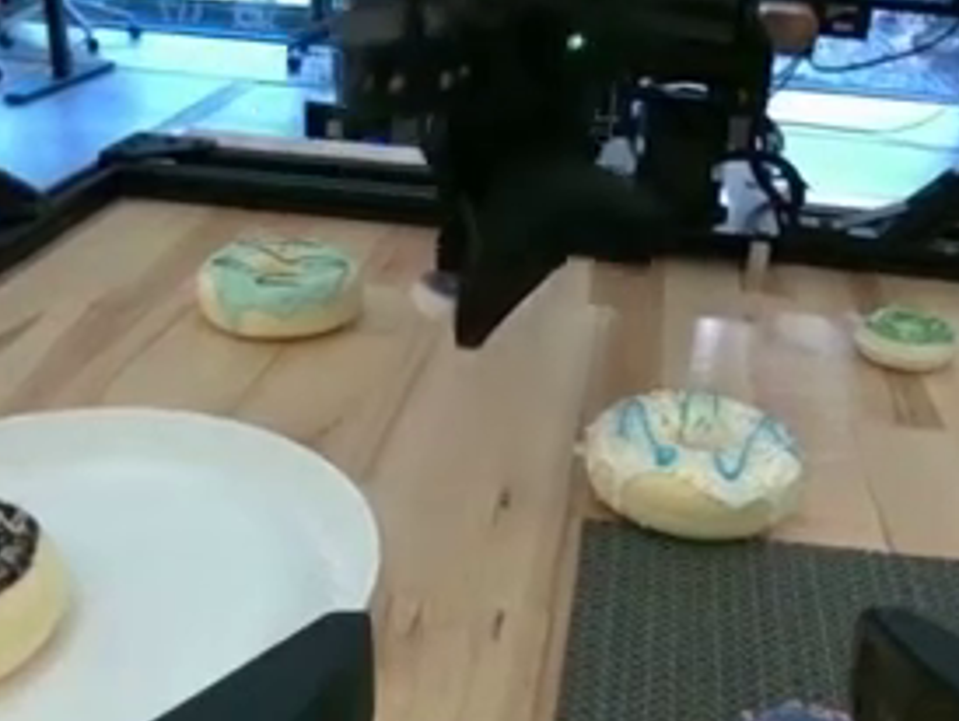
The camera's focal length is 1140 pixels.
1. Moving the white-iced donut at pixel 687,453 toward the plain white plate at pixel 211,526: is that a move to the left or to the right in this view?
Left.
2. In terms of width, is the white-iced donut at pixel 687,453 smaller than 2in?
No.
